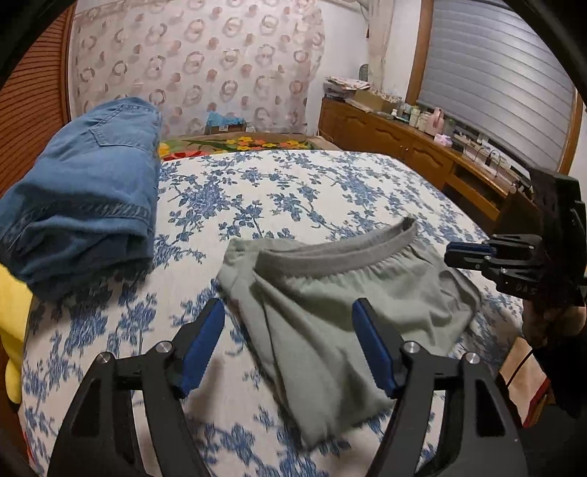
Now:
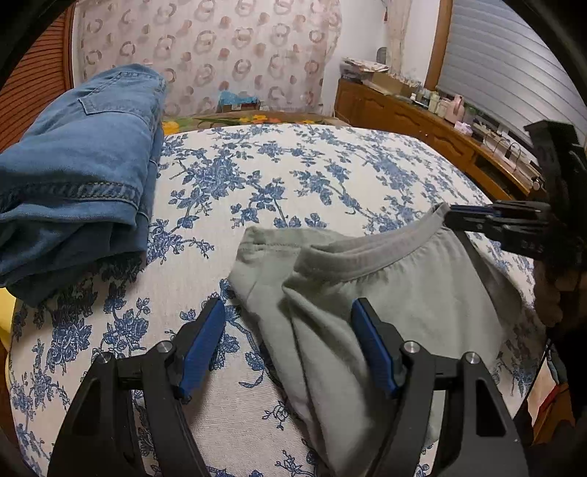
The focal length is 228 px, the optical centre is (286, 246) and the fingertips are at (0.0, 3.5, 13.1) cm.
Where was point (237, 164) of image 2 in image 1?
[223, 189]
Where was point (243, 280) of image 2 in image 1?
[227, 277]
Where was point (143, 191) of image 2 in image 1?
[151, 212]
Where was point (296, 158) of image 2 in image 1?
[273, 182]
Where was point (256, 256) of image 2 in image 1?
[238, 259]
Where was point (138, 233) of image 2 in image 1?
[147, 244]
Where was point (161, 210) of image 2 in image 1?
[163, 227]
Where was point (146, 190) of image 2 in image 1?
[152, 210]
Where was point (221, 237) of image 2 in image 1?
[211, 247]
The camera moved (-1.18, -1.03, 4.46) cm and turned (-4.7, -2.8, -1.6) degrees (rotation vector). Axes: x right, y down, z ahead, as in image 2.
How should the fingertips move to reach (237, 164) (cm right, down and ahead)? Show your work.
In image 1: (223, 189)
Lens distortion: small
With the camera's turn undone = (223, 189) rotated by (4.7, 2.8, 1.6) degrees = (235, 168)
Disparity in y = 168 - 164 = 4 px, too small to triangulate
Depth by eye ≈ 22.5 cm
Right of the camera ≈ -5.2 cm
Down from the camera ≈ -8.6 cm
From the fingertips = (right, down, depth) - fingertips = (-5.2, -8.6, 22.5) - (0.0, 3.5, 13.1) = (-5.2, -12.1, 9.4) cm
Would the fingertips close on that exact spot? no
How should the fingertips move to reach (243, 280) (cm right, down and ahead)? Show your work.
In image 1: (227, 277)
Lens distortion: small
With the camera's turn undone = (227, 277) rotated by (4.7, 2.8, 1.6) degrees = (239, 256)
Disparity in y = 256 - 280 = -24 px
Pixels from centre = 256 - 246 = 10 px
Depth = (focal length * move down - pixels from centre * move ahead) / disparity = (228 * (-1.03) - 10 * 4.46) / (-24) = (-234.84 - 44.6) / (-24) = -279.44 / (-24) = 11.6 cm
Right of the camera = (x - centre x) * depth / focal length = (243 - 286) * 11.6 / 228 = -2.2 cm
Down from the camera = (y - centre y) * depth / focal length = (280 - 246) * 11.6 / 228 = 1.7 cm
From the fingertips = (right, down, depth) - fingertips = (-2.2, 1.7, 11.6) - (0.0, 3.5, 13.1) = (-2.2, -1.8, -1.5) cm
Would the fingertips close on that exact spot? no
